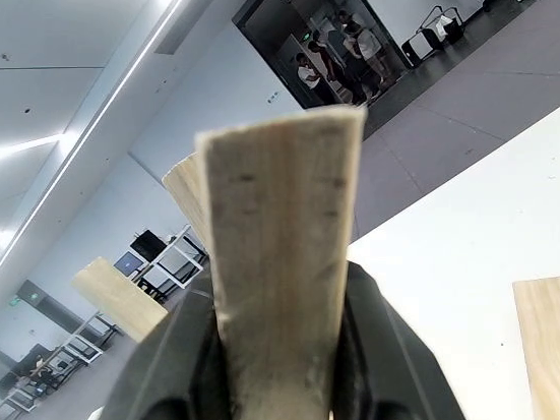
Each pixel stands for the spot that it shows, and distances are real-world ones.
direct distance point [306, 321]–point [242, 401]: 1.0 inches
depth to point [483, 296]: 9.5 inches
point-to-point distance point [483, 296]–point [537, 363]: 3.3 inches
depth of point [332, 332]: 2.4 inches
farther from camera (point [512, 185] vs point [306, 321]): Point [512, 185]
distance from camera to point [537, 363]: 6.4 inches
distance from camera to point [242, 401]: 2.5 inches
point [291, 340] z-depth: 2.3 inches
